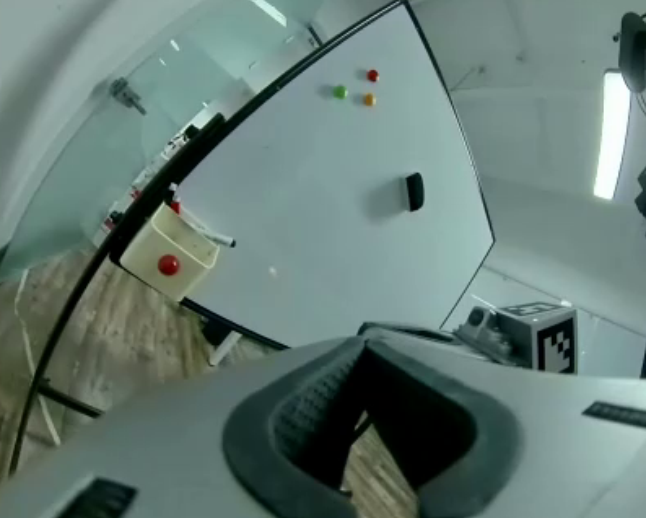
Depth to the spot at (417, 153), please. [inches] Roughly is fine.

~24 inches.

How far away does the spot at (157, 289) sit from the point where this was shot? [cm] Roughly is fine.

~36 centimetres.

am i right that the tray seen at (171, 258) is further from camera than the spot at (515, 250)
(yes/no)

No.

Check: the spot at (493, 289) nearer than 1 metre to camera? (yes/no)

No.

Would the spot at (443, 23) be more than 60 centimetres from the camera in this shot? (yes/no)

Yes.

